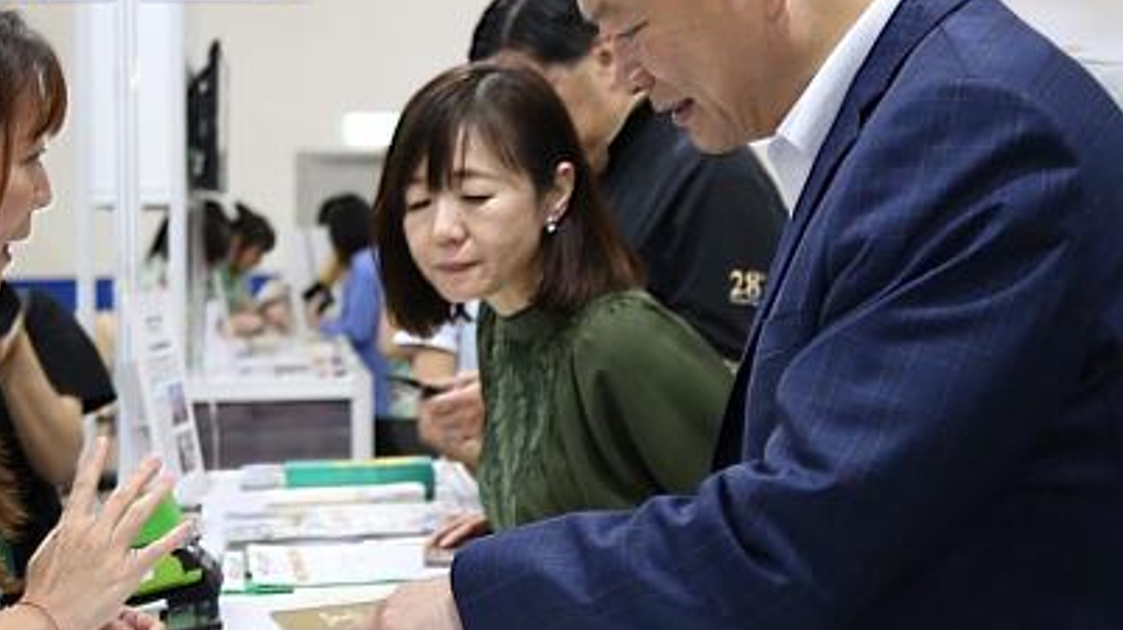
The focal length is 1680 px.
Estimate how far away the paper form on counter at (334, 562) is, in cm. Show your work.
Endpoints: (244, 568), (427, 559)
True span: about 23.7 cm
Span in pixels = sqrt((427 - 244)^2 + (568 - 559)^2) = 183 px
Depth = focal length * true span / span in pixels = 1680 * 23.7 / 183 = 217.6 cm
